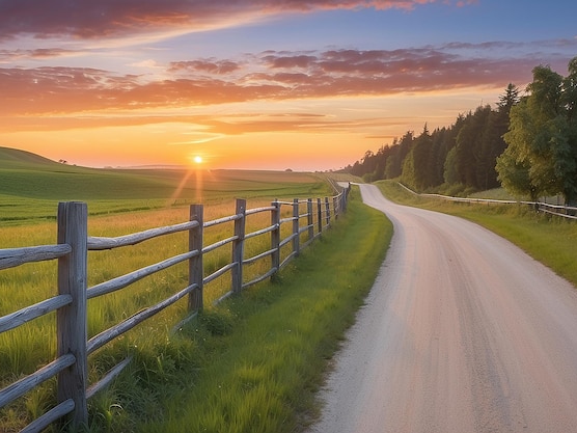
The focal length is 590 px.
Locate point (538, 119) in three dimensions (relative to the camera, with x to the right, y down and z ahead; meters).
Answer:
(14.48, -5.60, 34.17)

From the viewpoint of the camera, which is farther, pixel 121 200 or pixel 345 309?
pixel 121 200

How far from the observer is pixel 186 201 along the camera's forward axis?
61.2 metres

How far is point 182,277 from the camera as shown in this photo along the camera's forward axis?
1070cm

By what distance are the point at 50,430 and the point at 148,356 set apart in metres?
1.49

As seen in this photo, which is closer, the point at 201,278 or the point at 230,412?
the point at 230,412

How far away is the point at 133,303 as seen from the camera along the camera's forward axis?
822cm

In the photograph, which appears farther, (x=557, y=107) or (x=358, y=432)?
(x=557, y=107)

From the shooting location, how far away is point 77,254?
4489mm

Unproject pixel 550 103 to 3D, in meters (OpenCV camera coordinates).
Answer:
(15.09, -6.51, 33.92)

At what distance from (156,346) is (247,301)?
355 cm

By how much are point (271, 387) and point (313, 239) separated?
12794 mm

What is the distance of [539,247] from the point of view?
17290 mm

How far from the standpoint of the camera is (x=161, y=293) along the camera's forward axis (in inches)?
365

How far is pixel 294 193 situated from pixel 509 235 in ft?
184

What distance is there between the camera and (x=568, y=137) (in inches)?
1260

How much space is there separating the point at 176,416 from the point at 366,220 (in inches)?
1021

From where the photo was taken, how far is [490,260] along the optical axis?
50.1 ft

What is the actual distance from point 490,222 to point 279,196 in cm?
4500

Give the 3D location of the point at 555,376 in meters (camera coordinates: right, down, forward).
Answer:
(2.86, 1.71, 6.30)

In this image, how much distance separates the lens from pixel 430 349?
7.30 metres

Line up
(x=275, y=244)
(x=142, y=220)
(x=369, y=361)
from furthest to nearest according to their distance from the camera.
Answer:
(x=142, y=220) → (x=275, y=244) → (x=369, y=361)

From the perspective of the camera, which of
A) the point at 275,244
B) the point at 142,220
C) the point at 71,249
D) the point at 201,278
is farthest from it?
the point at 142,220
